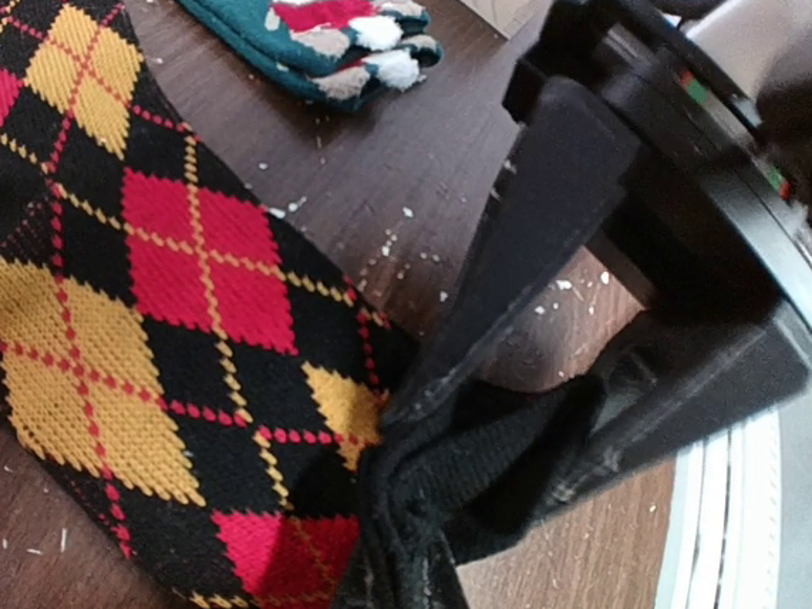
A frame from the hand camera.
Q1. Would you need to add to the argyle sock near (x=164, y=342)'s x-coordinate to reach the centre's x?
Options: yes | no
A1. yes

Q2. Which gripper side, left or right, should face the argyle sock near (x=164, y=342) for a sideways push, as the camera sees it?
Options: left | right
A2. left

